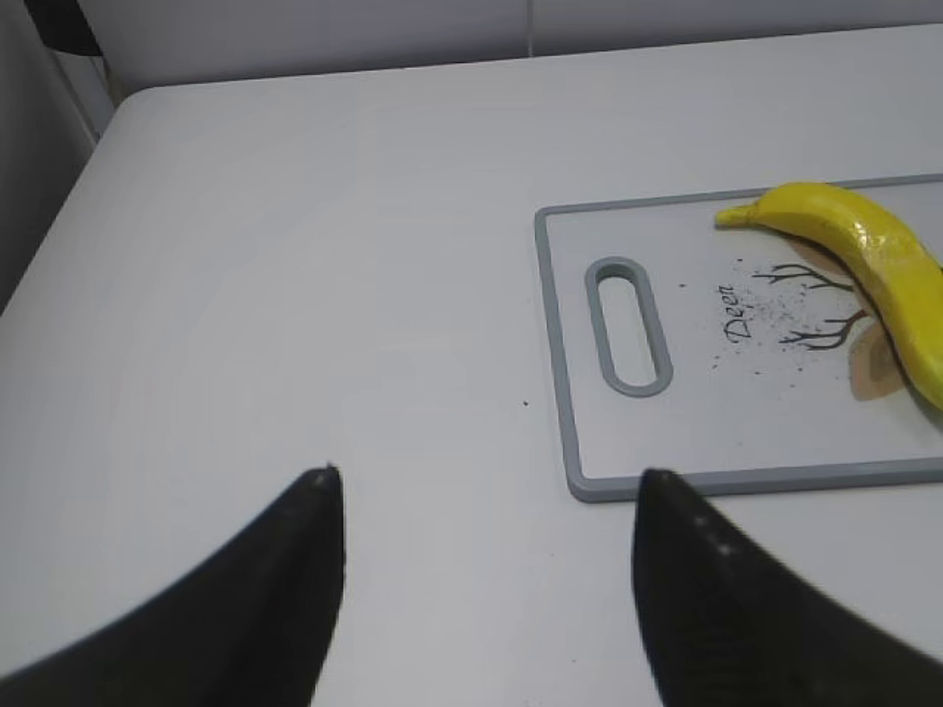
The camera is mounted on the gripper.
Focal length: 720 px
Do I correct left or right to get aligned with the board @ (560,368)?
right
What's the approach-axis offset to the board @ (560,368) from the fingertips? Roughly is fine.
288 mm
